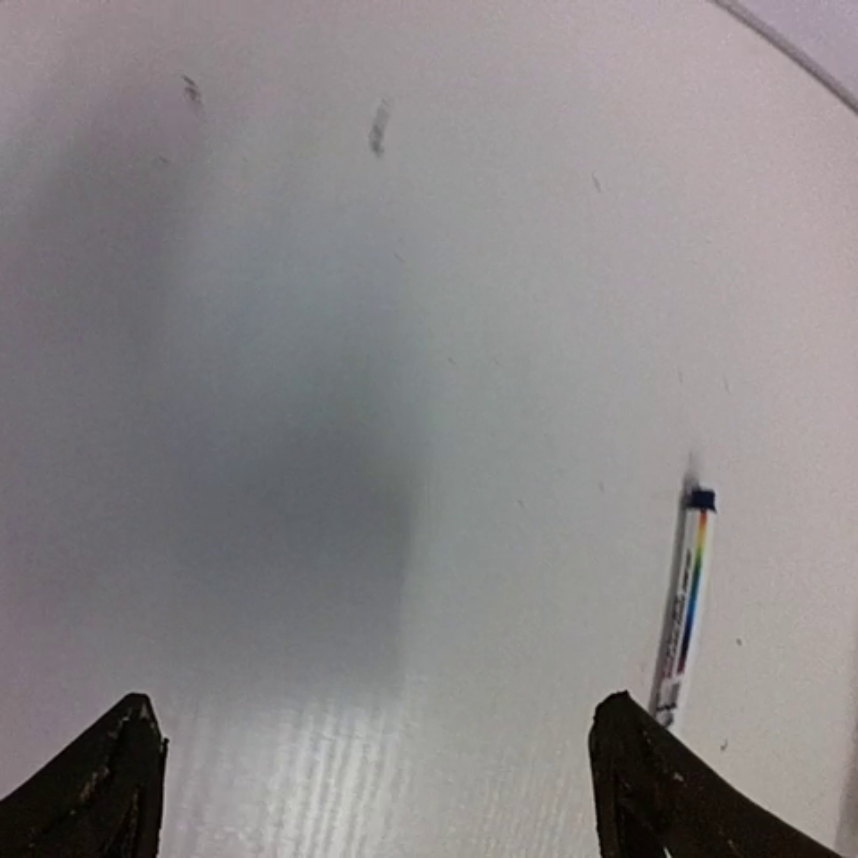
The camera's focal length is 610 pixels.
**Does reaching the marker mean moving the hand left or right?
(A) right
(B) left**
A

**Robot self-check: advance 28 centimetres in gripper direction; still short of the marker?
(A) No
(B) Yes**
A

